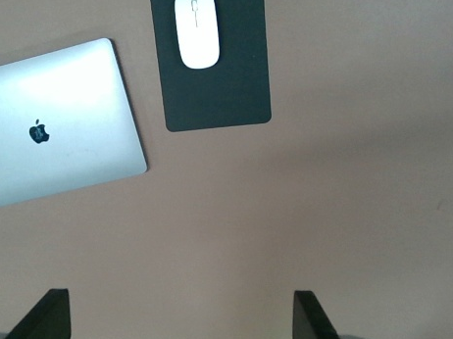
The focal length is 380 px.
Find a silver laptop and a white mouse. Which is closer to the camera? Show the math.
Silver laptop: pixel (35, 127), depth ≈ 59.8 cm
White mouse: pixel (194, 5), depth ≈ 53.5 cm
Depths: 53.5 < 59.8
Closer: white mouse
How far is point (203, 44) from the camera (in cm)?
54.9
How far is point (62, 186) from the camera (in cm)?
62.3
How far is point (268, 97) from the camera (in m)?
0.585
